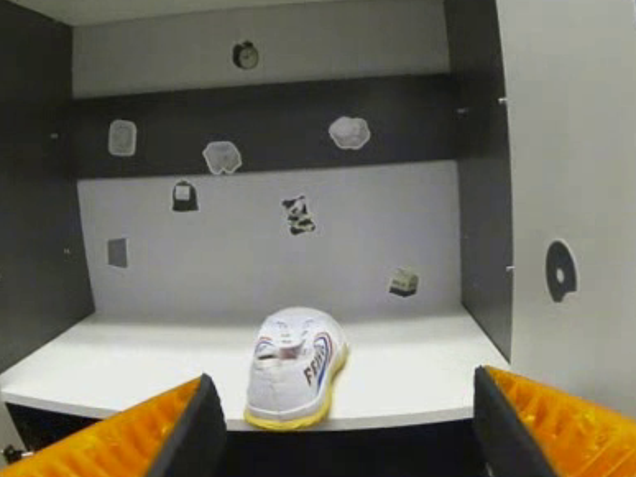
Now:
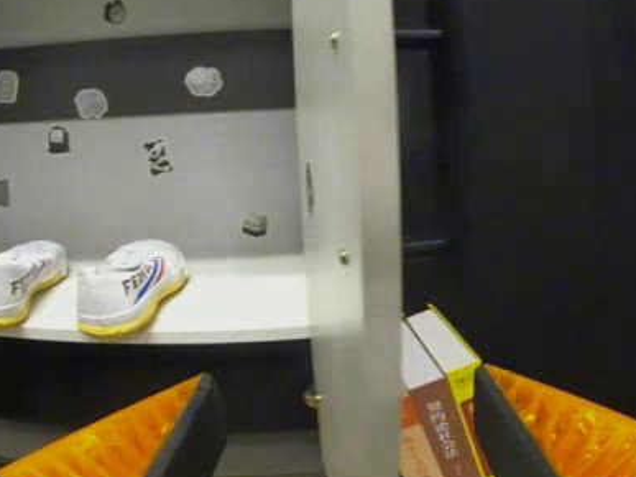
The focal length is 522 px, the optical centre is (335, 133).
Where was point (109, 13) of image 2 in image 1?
[238, 57]
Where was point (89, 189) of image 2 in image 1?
[220, 250]
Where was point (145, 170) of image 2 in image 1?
[284, 229]
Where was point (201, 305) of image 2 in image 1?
[364, 381]
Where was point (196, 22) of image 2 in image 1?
[338, 67]
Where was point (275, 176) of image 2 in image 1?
[431, 233]
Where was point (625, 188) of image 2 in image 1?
out of view
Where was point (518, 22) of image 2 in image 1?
out of view
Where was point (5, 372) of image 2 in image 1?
hidden
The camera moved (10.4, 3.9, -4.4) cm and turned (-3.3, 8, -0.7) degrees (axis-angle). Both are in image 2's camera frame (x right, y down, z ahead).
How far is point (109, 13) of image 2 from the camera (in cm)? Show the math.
Match in image 1: (238, 57)
Lens distortion: too large to triangulate
Depth: about 64.0 cm
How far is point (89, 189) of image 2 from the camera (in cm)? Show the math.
Match in image 1: (220, 250)
Lens distortion: too large to triangulate
Depth: about 64.7 cm
